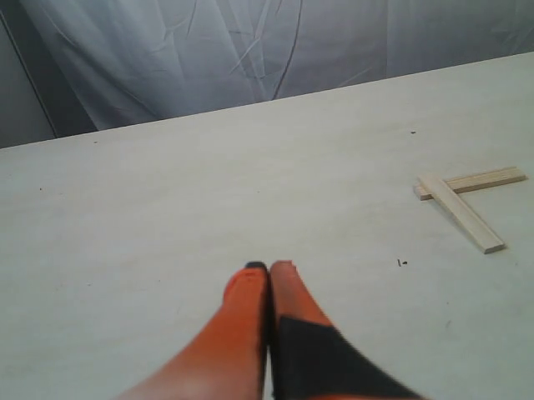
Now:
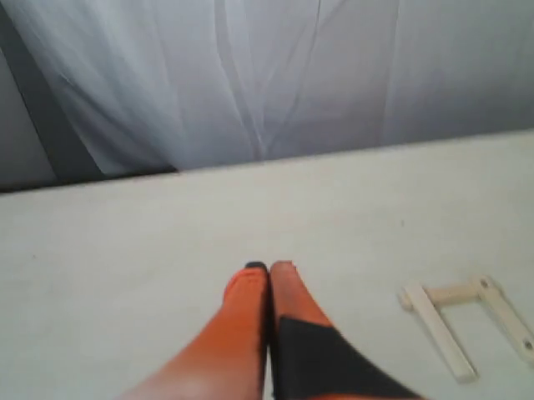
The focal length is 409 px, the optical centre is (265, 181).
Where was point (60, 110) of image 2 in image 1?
[62, 78]
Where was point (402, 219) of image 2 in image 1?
[414, 130]
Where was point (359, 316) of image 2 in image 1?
[372, 208]
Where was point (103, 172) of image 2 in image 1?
hidden
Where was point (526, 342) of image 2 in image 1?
out of view
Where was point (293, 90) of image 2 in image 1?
[293, 30]
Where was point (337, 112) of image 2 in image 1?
[340, 52]
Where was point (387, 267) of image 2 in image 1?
[400, 168]
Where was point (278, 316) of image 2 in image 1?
on the gripper
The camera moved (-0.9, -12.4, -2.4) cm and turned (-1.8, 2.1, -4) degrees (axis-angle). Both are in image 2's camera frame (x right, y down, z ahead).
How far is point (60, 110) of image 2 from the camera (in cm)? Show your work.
Same point in image 1: (62, 78)
Lens distortion: small
Without the rotation = (62, 78) rotated by (1.8, -2.1, 4) degrees = (49, 47)
Disparity in y = 47 − 110 = -63 px
Pixels from centre = 47 − 181 = -134 px
Depth = (focal length × move down − pixels from centre × move ahead) ÷ disparity = (409 × (-12.4) − (-134) × (-2.4)) ÷ (-63) = (-5071.6 − 321.6) ÷ (-63) = -5393.2 ÷ (-63) = 85.6 cm
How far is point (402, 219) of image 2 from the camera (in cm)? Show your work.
Same point in image 1: (414, 130)
Lens distortion: small
Without the rotation = (414, 130) rotated by (1.8, -2.1, 4) degrees = (401, 128)
Disparity in y = 128 − 219 = -91 px
Pixels from centre = 128 − 181 = -53 px
Depth = (focal length × move down − pixels from centre × move ahead) ÷ disparity = (409 × (-12.4) − (-53) × (-2.4)) ÷ (-91) = (-5071.6 − 127.2) ÷ (-91) = -5198.8 ÷ (-91) = 57.1 cm
